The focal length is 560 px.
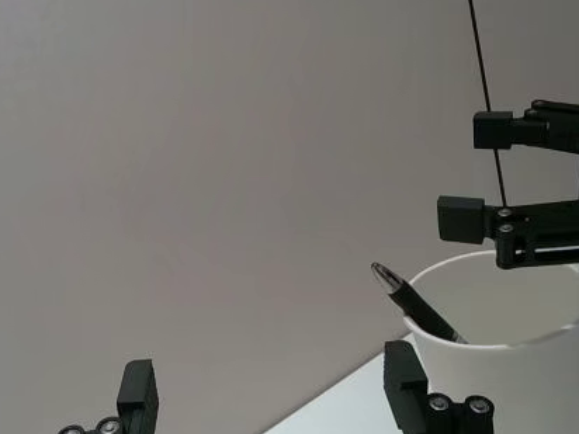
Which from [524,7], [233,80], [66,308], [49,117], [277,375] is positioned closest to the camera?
[49,117]

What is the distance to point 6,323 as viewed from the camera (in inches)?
11.32

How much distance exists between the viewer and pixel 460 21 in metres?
0.44

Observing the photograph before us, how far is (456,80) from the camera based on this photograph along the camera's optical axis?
17.47 inches

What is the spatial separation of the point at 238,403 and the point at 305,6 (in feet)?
0.88

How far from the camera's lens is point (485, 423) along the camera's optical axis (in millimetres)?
150

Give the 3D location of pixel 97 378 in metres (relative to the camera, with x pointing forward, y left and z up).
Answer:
(0.322, 0.112, -0.095)

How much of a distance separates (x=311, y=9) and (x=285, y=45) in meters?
0.03

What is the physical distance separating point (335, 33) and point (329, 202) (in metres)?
0.12

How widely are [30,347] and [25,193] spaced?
85mm

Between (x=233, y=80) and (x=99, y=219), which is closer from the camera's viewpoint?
(x=99, y=219)

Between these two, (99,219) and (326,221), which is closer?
(99,219)

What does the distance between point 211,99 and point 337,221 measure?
13.1cm

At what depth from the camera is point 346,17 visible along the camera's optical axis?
1.236ft

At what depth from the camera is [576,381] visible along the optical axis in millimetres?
260

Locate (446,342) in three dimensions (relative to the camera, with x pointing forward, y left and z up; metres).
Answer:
(0.254, -0.069, -0.055)

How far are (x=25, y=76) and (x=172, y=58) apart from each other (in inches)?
3.23

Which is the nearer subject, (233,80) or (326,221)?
(233,80)

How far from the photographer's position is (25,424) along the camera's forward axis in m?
0.30

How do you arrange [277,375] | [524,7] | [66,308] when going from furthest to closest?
1. [524,7]
2. [277,375]
3. [66,308]

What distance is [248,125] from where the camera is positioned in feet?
1.15

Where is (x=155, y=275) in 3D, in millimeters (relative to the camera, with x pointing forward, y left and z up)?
(332, 81, -35)

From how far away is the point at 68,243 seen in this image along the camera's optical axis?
0.981 ft
